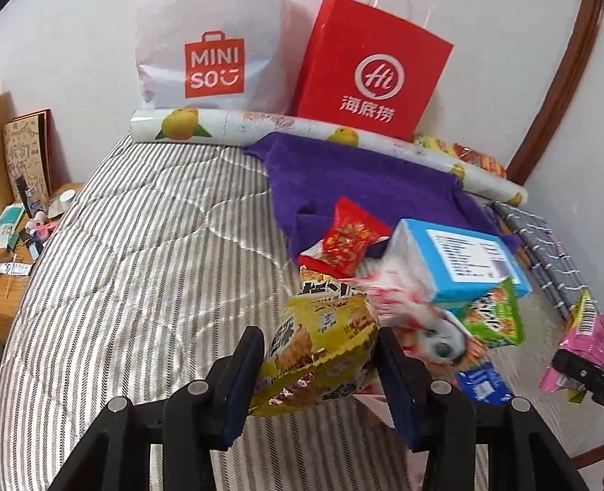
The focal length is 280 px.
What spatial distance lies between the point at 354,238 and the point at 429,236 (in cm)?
7.4

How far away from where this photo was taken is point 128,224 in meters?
0.247

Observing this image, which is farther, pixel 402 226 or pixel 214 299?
pixel 402 226

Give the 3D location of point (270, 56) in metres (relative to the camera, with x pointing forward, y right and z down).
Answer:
(0.336, -0.048, -0.271)

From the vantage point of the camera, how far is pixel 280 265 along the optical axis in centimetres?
25.5

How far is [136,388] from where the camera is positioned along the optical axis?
0.144m

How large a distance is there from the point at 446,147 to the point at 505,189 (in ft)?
0.580

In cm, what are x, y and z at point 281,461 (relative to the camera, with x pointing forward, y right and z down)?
(13.4, -1.5, 13.0)

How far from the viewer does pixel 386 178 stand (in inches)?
17.29

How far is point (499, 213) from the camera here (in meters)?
0.460

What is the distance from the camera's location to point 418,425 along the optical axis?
6.0 centimetres

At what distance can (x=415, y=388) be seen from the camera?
7.0cm

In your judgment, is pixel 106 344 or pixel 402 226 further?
pixel 402 226

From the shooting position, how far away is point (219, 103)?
14.50 inches

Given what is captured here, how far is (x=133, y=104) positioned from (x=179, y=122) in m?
0.234

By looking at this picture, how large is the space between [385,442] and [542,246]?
0.528 meters

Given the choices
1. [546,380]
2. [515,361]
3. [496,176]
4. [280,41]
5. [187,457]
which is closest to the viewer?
[187,457]

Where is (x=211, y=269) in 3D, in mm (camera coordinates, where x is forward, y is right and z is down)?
(233, -78, 20)

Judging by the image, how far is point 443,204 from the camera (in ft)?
1.425

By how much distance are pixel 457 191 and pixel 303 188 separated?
30.5 centimetres

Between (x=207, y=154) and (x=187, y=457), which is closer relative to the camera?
(x=187, y=457)

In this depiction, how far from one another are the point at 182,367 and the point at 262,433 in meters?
0.068

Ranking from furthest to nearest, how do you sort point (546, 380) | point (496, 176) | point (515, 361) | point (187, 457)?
point (496, 176) → point (515, 361) → point (546, 380) → point (187, 457)
